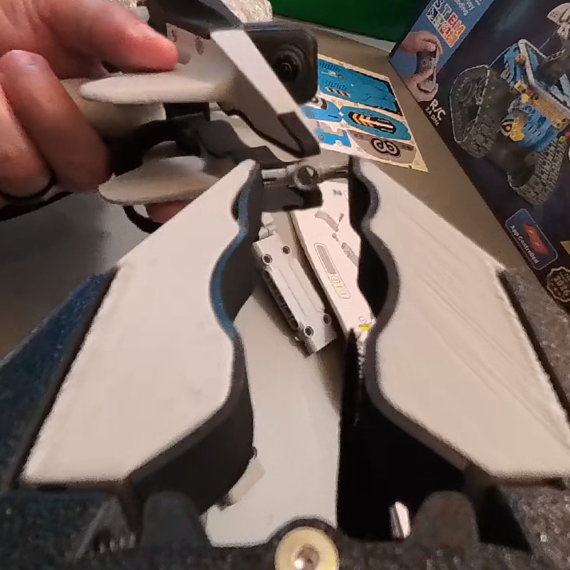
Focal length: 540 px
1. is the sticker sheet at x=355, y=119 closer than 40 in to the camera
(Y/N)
Y.
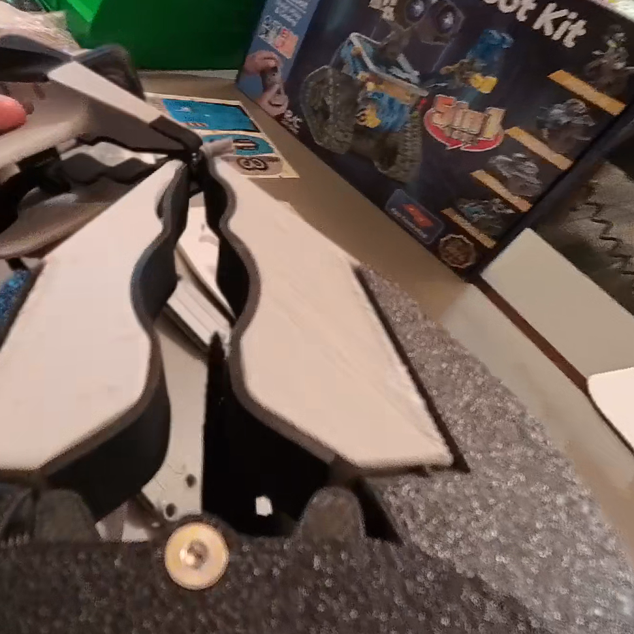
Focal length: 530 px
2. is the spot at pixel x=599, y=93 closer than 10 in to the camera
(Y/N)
N.
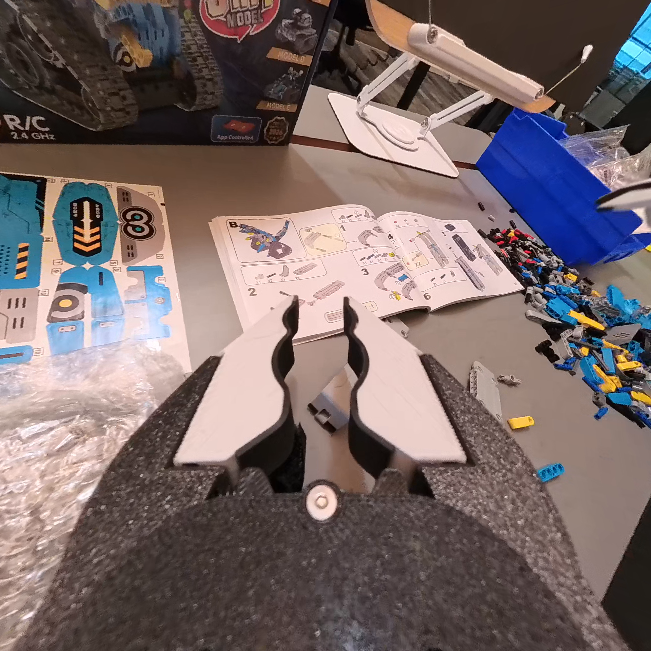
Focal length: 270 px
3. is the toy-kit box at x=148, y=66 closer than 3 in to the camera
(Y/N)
N.
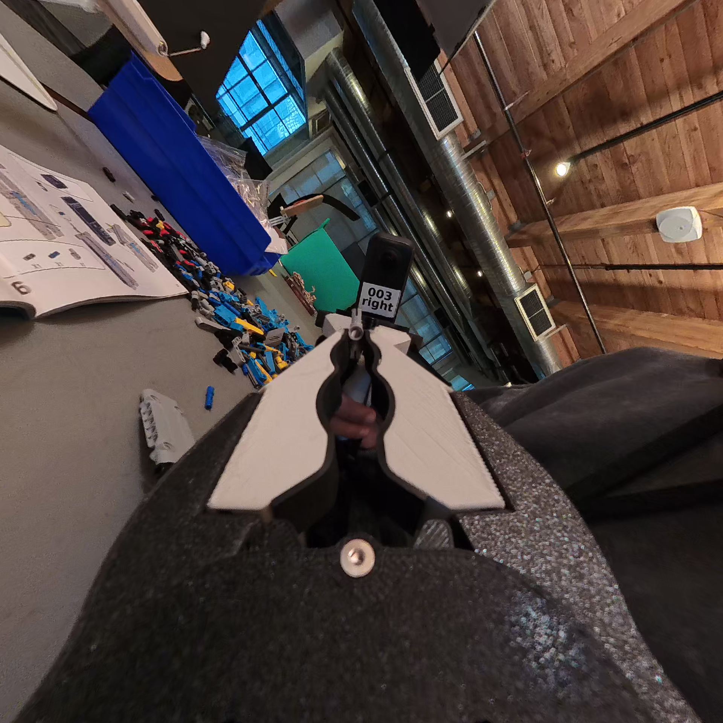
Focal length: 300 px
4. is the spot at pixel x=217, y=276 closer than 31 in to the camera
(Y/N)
Y.
